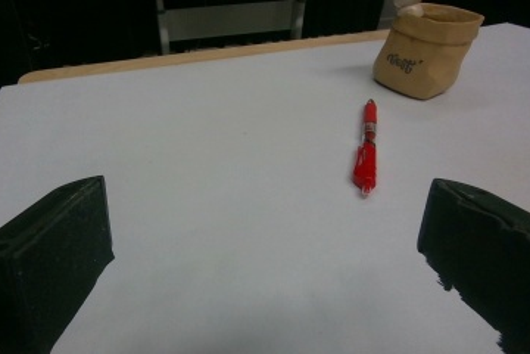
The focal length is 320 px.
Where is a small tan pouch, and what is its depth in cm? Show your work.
Pixel: (424, 49)
Edges: (390, 30), (461, 64)
Size in pixels = √((461 − 390)² + (64 − 30)²) = 79 px
True size ≈ 7.8 cm
Distance from the camera = focal length × true size / size in pixels = 320 × 7.8 / 79 = 31.6 cm
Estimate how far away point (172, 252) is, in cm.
18.9
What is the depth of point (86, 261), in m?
0.076
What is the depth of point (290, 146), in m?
0.273
